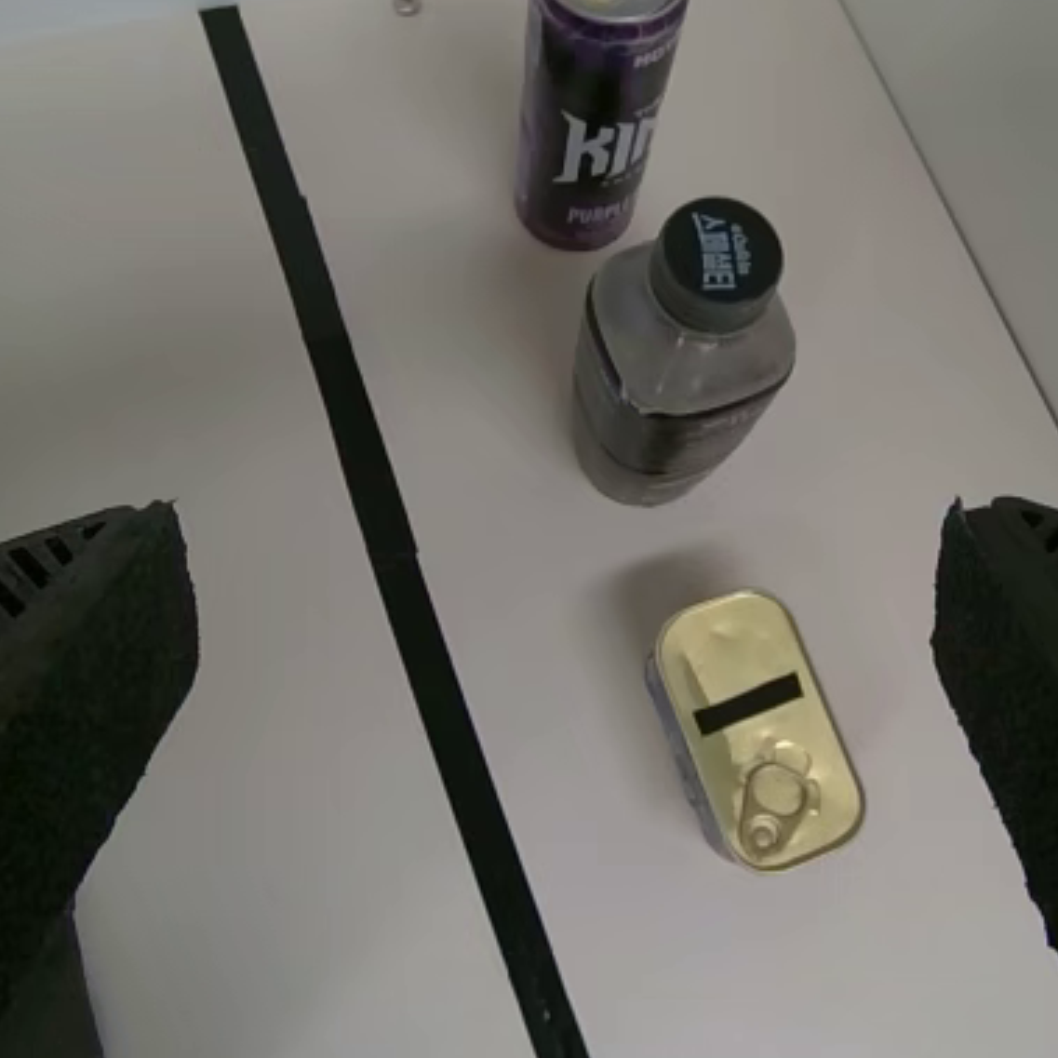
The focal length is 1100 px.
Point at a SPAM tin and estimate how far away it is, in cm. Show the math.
Pixel: (724, 646)
Edge pixels: (701, 604), (804, 861)
Size in the image = sqrt((804 - 701)^2 + (861 - 604)^2) = 277 px
Real size: about 9.9 cm
Distance from the camera = focal length * real size / size in the image = 1100 * 9.9 / 277 = 39.3 cm
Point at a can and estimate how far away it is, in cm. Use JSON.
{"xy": [593, 118], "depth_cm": 42.1}
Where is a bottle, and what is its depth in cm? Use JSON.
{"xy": [679, 386], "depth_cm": 36.4}
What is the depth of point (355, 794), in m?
0.421
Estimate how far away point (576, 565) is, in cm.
46.6
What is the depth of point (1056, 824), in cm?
8.2
